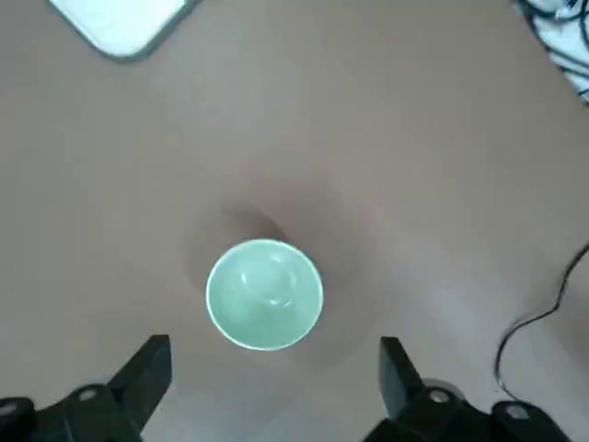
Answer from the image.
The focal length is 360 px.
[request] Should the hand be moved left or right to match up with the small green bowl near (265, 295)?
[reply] Left
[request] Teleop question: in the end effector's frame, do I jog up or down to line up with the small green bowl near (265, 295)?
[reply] Down
